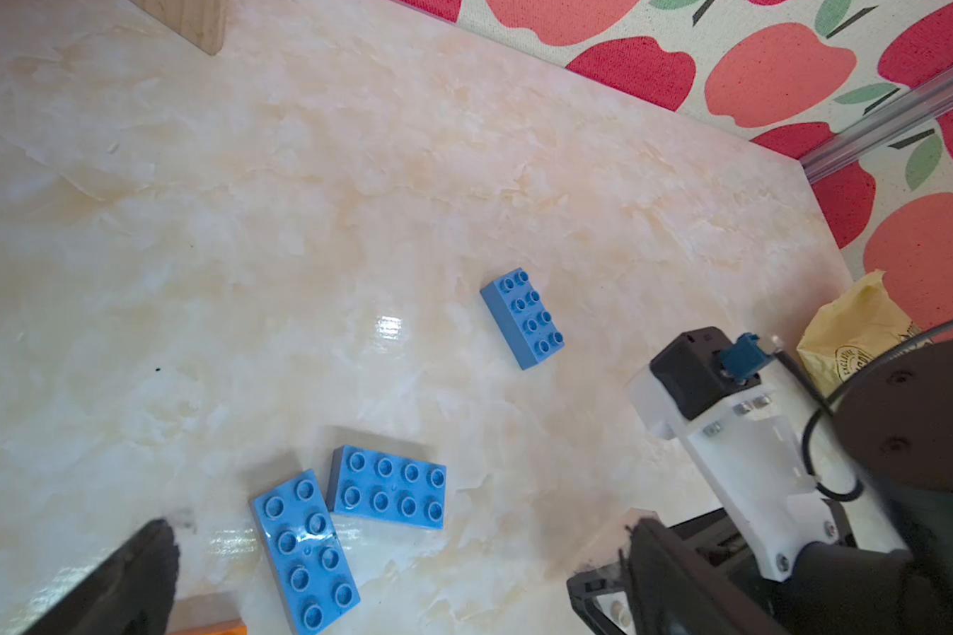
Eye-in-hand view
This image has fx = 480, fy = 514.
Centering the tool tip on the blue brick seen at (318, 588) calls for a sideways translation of 4.3 centimetres to the left.
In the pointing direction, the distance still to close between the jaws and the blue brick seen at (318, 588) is 7.7 centimetres.
